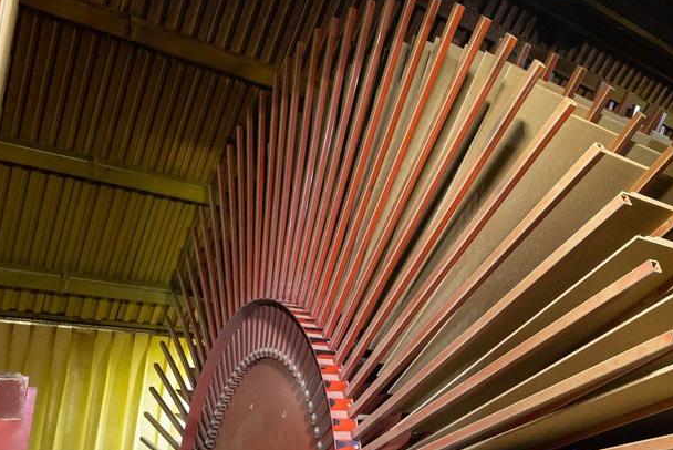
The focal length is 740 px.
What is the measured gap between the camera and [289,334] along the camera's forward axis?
2644 millimetres

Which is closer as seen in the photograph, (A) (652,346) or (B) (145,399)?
(A) (652,346)

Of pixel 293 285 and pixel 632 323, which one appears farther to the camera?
pixel 293 285

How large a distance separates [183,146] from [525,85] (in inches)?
159

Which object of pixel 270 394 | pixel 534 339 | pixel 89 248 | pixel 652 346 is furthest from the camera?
pixel 89 248

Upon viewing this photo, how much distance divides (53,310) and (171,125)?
6.21 ft

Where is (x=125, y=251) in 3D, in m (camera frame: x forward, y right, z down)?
(6.16, -1.58, 0.22)

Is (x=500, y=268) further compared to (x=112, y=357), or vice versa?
(x=112, y=357)

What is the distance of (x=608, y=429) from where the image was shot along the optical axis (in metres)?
1.60

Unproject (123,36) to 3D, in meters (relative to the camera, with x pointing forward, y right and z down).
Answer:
(4.72, -1.19, -1.08)

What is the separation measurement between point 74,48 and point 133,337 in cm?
266

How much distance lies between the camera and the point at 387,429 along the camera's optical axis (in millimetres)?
2169

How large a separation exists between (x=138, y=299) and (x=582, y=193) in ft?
17.4

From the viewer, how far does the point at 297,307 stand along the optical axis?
2.73m

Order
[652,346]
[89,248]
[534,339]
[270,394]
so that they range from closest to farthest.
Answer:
[652,346], [534,339], [270,394], [89,248]

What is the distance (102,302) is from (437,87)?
4.80m

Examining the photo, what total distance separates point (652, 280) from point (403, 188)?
0.90m

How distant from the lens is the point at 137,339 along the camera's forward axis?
6689 mm

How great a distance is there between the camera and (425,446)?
1.90m

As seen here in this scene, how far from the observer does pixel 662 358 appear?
1579 millimetres

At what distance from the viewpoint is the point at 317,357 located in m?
2.39

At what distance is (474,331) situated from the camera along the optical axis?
1.78m

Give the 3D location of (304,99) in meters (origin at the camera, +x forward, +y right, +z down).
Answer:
(3.25, -0.11, -0.52)
